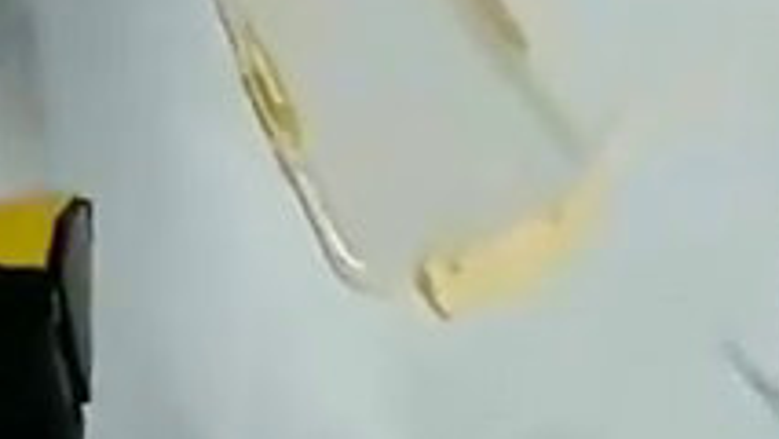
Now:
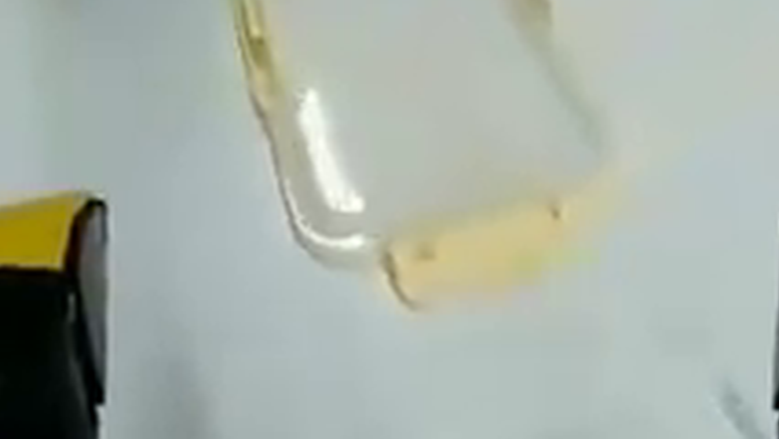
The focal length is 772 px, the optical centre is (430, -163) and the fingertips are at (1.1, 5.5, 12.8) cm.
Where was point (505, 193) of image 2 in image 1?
[512, 209]
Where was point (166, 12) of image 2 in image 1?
[183, 89]
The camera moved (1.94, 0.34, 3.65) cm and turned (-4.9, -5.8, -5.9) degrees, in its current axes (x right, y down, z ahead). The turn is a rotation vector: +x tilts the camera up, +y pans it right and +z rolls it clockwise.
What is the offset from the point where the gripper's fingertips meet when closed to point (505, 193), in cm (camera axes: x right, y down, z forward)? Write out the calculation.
Same point in image 1: (512, 209)
Lens distortion: too large to triangulate
Depth by eye ~ 23.1 cm
Right of the camera ~ 2.4 cm
Down from the camera ~ 11.5 cm
Offset = (right, down, depth) - fingertips = (2.4, 11.5, 23.1) - (1.1, 5.5, 12.8) = (1.3, 6.0, 10.3) cm
Is that point where the fingertips would close? no
